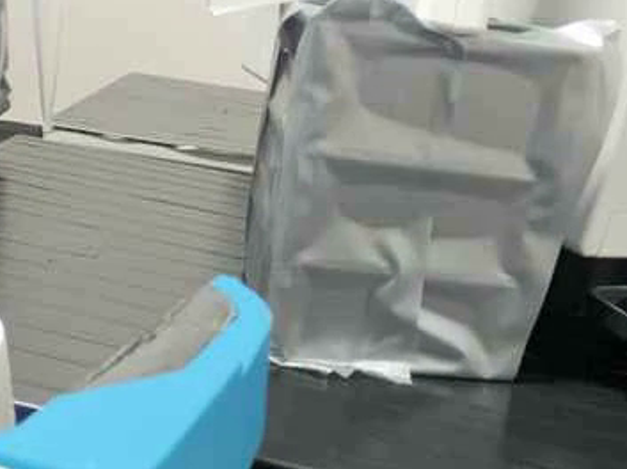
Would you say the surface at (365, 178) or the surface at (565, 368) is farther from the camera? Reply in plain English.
That would be the surface at (565, 368).
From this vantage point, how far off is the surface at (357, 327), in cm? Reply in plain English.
The surface at (357, 327) sits about 25.6 centimetres away.
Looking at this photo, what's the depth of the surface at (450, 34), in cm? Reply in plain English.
The camera is 22.4 centimetres from the surface at (450, 34).
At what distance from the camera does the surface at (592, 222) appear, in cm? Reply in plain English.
Looks like 27.1 centimetres.
